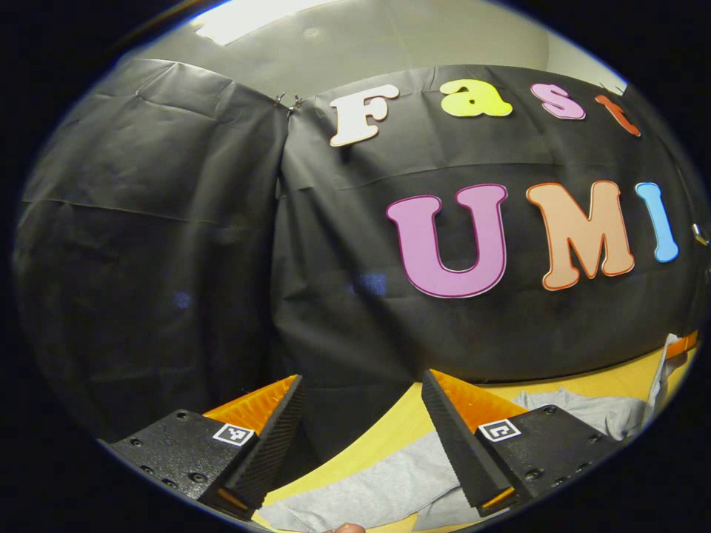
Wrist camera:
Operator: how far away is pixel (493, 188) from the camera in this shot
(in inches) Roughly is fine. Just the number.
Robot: 20
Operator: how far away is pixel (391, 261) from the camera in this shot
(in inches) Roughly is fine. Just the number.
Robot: 26
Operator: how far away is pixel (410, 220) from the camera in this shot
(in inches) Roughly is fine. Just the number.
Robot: 25
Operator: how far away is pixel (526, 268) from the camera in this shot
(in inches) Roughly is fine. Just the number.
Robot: 19
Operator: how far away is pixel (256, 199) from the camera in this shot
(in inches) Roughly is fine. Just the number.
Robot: 26
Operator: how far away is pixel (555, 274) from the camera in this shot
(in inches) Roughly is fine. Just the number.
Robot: 17
